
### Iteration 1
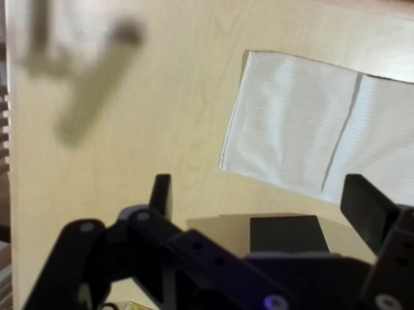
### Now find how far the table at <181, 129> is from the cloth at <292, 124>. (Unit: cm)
19.0 centimeters

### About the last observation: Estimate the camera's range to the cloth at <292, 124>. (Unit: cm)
51.5 centimeters

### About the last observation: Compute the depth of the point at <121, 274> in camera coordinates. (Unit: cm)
11.5 centimeters


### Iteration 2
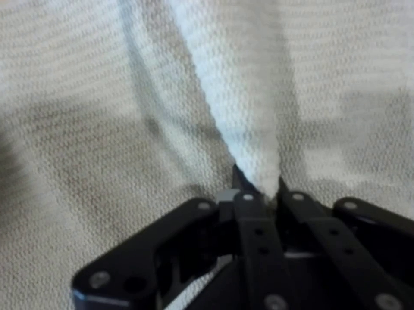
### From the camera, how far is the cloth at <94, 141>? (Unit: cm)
15.7 centimeters


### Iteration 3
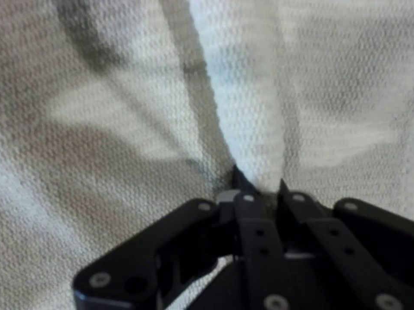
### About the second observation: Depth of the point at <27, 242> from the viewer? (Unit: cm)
15.6 centimeters

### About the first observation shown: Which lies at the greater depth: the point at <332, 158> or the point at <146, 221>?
The point at <332, 158>

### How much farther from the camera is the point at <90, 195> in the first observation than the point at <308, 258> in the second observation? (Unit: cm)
54.6 centimeters

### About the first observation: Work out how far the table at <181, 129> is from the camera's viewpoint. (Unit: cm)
56.0 centimeters

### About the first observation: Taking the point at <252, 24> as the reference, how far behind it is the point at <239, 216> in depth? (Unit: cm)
12.0 centimeters

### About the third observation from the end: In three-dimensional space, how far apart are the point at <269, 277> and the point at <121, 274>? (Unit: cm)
6.2 centimeters

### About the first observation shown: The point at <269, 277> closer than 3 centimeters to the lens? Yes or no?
No

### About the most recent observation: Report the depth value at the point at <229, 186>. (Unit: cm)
15.7 centimeters

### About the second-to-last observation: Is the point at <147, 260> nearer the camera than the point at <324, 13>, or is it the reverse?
The point at <147, 260>

